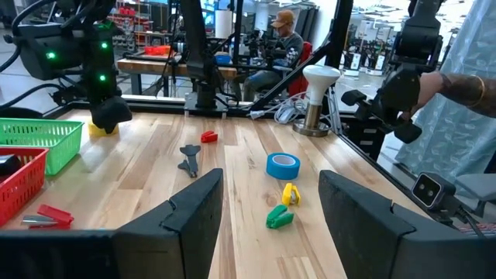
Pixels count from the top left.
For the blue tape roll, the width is 59 millimeters.
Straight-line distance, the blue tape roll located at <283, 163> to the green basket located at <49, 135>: 436 millimeters.
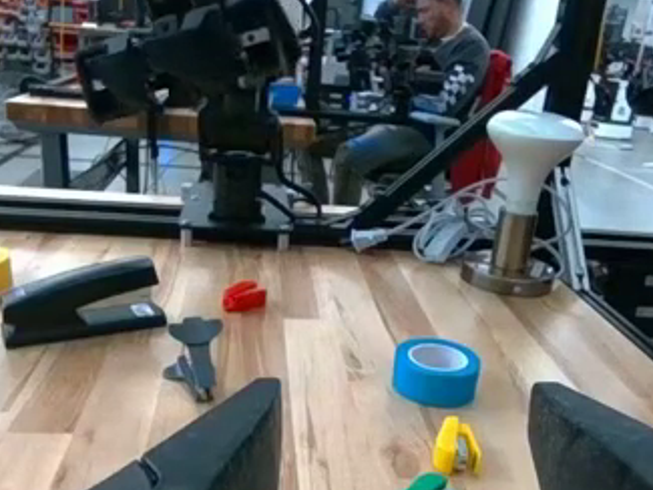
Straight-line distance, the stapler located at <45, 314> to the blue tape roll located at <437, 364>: 290 millimeters.
